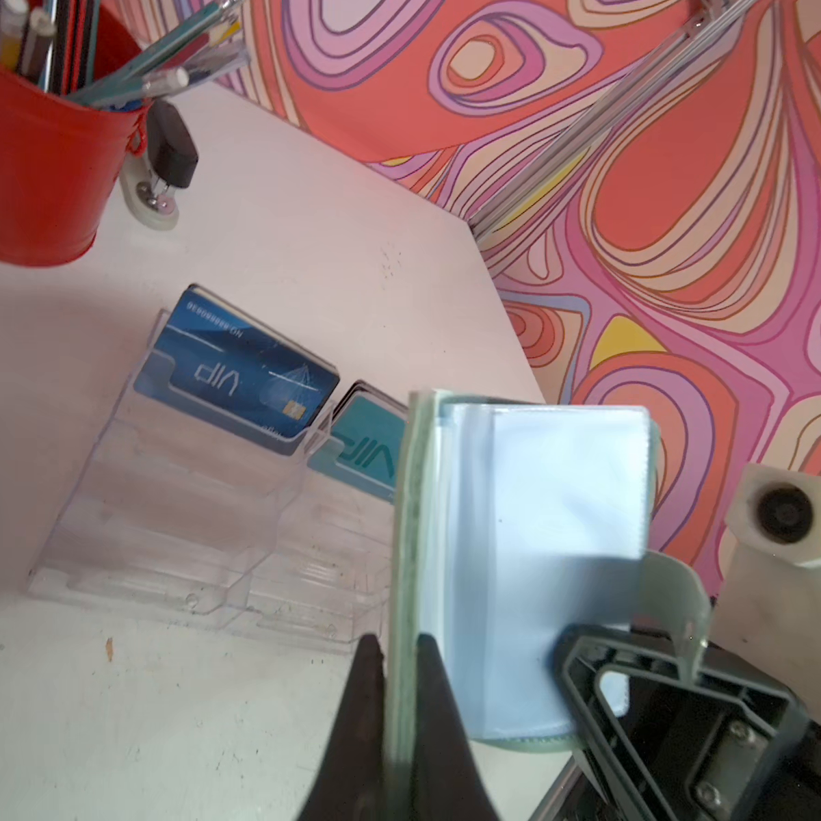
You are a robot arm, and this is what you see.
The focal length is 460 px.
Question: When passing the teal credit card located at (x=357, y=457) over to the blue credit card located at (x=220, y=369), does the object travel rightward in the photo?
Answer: no

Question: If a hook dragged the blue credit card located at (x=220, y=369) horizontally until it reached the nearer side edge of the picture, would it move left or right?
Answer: left

